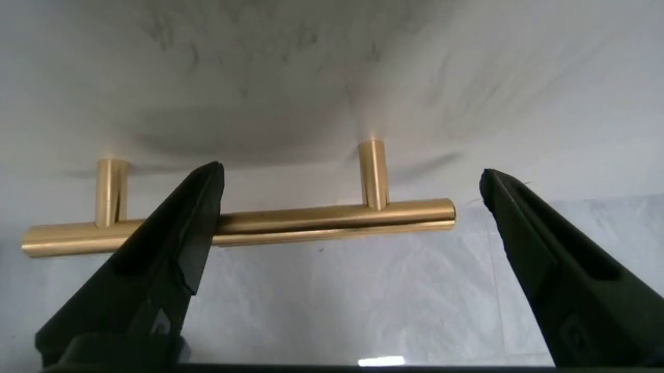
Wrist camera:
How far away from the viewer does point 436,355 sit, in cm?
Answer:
53
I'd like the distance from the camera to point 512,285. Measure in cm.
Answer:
54
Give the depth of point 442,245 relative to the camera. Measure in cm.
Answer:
55
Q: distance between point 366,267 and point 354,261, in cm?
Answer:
2
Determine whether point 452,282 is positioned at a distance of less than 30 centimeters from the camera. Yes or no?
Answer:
no
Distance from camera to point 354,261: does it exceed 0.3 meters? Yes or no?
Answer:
yes
